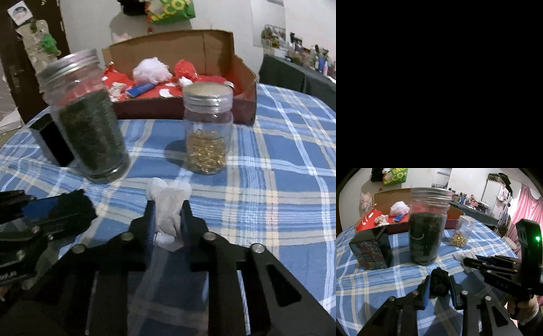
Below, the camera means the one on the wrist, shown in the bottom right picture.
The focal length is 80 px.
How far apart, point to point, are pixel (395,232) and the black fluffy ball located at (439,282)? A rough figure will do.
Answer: 0.17m
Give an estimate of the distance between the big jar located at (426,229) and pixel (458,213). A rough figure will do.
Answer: 0.23m
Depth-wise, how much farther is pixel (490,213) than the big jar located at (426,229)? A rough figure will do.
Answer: 1.01m
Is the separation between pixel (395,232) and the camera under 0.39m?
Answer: yep
